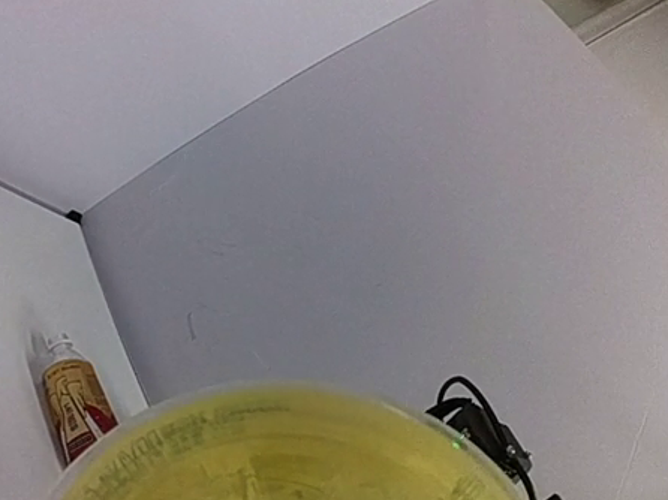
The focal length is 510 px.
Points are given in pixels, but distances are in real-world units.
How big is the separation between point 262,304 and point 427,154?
36.0 cm

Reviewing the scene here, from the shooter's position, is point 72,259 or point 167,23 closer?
point 167,23

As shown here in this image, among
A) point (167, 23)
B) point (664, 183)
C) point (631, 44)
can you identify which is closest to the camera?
point (167, 23)

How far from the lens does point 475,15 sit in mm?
872

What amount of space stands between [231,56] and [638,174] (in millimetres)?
702

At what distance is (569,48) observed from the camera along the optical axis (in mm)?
829

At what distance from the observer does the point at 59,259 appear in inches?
28.21

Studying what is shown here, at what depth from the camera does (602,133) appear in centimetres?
78.3

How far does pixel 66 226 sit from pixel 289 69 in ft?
1.575

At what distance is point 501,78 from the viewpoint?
0.833m

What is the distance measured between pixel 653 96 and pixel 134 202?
5.102ft

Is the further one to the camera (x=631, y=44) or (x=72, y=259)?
(x=631, y=44)

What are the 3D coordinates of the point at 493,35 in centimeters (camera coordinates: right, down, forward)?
(29.9, -39.4, 85.6)

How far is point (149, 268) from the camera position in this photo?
84.1 centimetres

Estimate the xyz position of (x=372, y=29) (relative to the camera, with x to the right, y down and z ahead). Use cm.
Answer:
(7.6, -40.7, 88.3)

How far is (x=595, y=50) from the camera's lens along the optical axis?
4.768ft

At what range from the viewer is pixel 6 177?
0.687 metres

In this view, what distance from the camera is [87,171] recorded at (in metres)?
0.797

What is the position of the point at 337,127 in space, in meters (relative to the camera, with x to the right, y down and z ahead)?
(0.008, -0.208, 0.853)

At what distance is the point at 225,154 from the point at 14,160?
0.363 meters

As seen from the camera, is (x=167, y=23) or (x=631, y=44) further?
(x=631, y=44)

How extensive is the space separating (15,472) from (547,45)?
3.356 ft

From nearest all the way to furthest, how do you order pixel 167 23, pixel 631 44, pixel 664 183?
pixel 167 23 < pixel 664 183 < pixel 631 44
